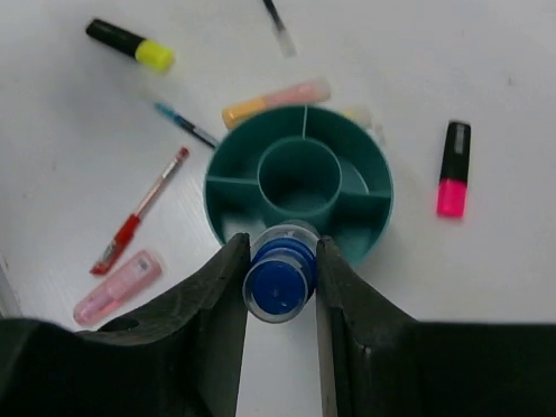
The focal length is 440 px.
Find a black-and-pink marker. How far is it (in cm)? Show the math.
Location: (455, 158)
Endpoints: (440, 168), (467, 171)
Size in the image = √((467 − 440)² + (171 − 168)²) = 27 px
Physical size ≈ 2.7 cm
Depth = focal length × physical size / size in the image = 440 × 2.7 / 27 = 44.0 cm
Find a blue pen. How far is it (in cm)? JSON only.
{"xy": [161, 108], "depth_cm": 46.7}
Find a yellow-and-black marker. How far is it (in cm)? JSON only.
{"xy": [145, 51], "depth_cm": 47.9}
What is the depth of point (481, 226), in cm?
43.7
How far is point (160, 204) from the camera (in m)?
0.44
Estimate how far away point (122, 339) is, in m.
0.06
